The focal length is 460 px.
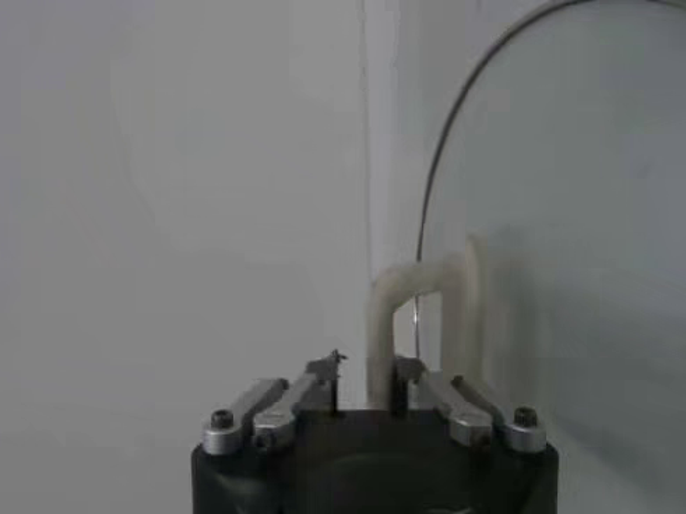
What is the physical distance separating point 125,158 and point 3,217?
135 millimetres

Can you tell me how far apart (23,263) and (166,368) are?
0.18m

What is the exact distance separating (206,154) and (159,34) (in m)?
0.13

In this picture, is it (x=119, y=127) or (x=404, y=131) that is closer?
(x=404, y=131)

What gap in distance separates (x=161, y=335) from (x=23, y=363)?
0.462ft

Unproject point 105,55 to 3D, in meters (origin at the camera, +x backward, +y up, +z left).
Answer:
(-0.470, 0.209, 0.247)

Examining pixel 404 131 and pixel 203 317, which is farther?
pixel 203 317

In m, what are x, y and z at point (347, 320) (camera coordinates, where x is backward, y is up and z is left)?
(-0.531, -0.073, -0.005)

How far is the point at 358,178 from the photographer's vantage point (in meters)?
0.53

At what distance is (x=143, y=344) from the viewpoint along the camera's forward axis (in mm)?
491

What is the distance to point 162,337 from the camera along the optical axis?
49.4 centimetres

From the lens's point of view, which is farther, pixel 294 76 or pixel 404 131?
pixel 294 76

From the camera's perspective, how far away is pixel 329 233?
524mm

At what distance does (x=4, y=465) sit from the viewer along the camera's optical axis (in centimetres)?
46.9

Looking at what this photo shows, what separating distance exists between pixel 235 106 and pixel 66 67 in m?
0.17

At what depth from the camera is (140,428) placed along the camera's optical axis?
1.618 ft

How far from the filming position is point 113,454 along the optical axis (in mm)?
489

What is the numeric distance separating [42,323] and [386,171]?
388 mm

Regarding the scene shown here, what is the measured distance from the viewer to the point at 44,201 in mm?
466

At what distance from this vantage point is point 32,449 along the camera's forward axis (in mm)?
474

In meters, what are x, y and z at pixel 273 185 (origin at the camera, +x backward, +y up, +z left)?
(-0.508, 0.079, 0.077)
